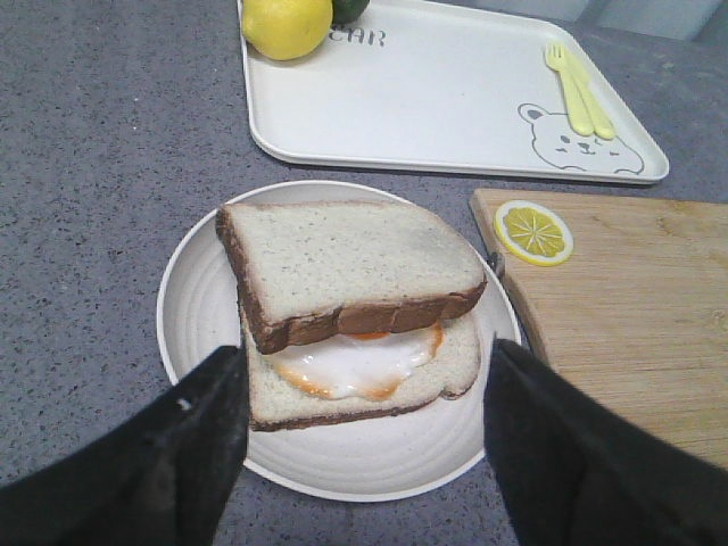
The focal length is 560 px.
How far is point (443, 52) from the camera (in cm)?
56.8
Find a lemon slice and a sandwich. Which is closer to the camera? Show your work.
Lemon slice: at (532, 233), depth ≈ 39.3 cm
Sandwich: at (353, 303), depth ≈ 27.0 cm
Compare the depths: 27.0 < 39.3
Closer: sandwich
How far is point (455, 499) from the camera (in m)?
0.279
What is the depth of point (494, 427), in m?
0.108
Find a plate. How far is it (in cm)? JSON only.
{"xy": [192, 307], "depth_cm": 30.3}
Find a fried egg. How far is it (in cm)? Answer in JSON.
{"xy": [357, 357], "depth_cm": 28.9}
